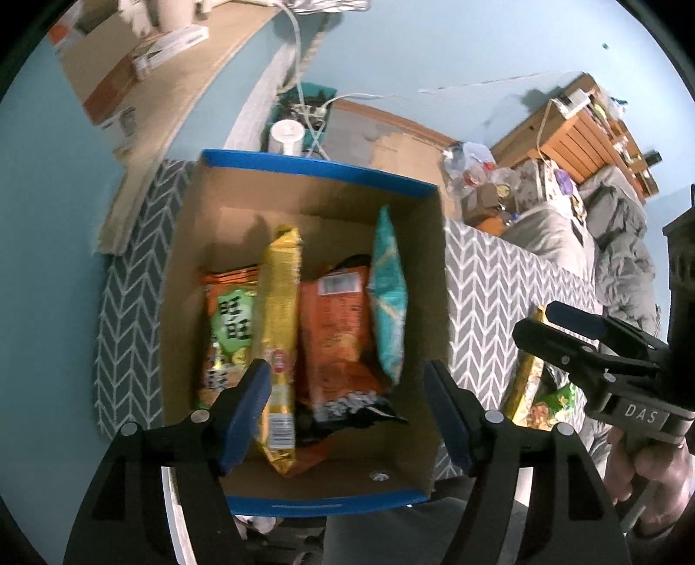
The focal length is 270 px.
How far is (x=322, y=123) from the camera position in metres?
1.012

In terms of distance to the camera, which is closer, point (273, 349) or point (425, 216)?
point (273, 349)

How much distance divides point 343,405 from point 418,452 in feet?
0.350

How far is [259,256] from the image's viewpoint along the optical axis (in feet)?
0.942

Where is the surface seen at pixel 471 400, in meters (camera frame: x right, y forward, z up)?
(0.045, 0.082, -0.039)

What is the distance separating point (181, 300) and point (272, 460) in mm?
153

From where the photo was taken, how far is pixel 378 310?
197 mm

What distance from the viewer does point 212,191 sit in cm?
23.1

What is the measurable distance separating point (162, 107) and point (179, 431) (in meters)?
0.417

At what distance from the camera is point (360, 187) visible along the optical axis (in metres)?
0.239

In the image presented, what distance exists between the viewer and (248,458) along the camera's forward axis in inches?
9.55

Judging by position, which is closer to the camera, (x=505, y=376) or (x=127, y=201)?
(x=127, y=201)

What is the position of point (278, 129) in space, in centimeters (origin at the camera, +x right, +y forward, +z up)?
(-23.8, 79.8, 58.4)

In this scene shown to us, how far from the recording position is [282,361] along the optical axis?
0.673ft

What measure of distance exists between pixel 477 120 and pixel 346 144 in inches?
28.49

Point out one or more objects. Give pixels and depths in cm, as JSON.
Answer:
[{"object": "orange bag", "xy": [339, 335], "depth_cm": 19.5}, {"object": "green-labelled bag", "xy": [230, 330], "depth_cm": 21.7}, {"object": "yellow packet", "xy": [278, 339], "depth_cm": 20.8}, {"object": "cardboard box", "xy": [313, 174], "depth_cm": 22.2}]

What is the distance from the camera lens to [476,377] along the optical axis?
0.339 meters
